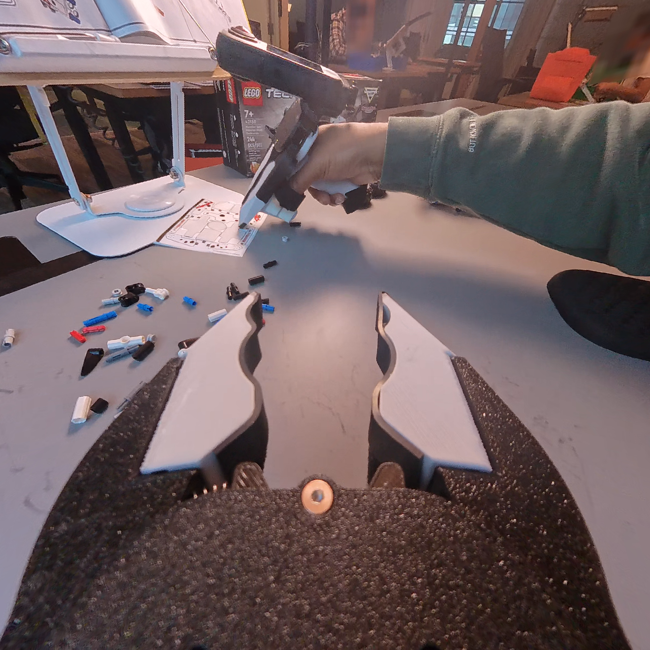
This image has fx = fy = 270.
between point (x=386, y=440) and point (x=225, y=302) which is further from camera Point (x=225, y=302).
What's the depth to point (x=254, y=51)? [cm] 23.3cm.
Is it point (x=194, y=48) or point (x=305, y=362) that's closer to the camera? Point (x=305, y=362).
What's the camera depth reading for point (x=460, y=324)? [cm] 27.5cm.
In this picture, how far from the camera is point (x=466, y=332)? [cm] 26.8cm.
